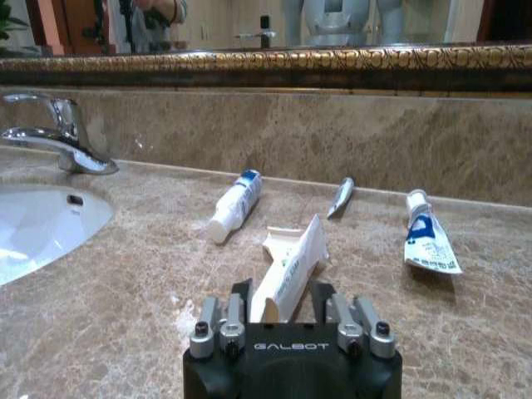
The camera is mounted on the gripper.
[INFO] deeper object, the chrome faucet vs the white tube at (234, 204): chrome faucet
[INFO] the white tube at (234, 204) - width (millimeters): 44
[INFO] d(the chrome faucet, the white tube at (234, 204)) (millimeters): 420
[INFO] deeper of the blue-marked tube at (428, 240) and the thin stick: thin stick
